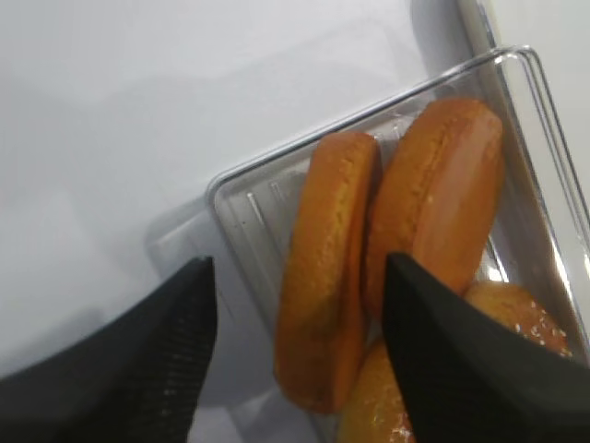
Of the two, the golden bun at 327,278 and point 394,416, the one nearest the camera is the golden bun at 327,278.
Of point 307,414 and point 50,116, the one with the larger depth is point 307,414.
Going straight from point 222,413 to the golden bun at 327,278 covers 125 mm.
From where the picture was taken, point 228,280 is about 204 mm away.
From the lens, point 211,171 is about 198 mm away.
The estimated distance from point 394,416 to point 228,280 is 88 mm.
